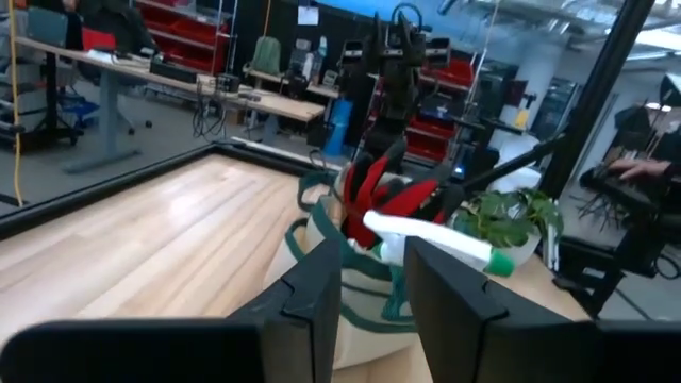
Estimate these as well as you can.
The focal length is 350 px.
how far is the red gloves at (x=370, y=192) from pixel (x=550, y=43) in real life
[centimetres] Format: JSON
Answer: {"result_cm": 512.0}
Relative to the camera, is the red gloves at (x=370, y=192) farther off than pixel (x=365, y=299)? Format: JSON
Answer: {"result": true}
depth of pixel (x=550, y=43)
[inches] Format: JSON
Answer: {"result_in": 169.5}
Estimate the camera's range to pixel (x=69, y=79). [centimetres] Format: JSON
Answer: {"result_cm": 266.9}
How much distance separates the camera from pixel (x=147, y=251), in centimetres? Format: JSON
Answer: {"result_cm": 39.2}
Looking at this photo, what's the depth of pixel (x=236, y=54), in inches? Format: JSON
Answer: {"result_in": 177.2}
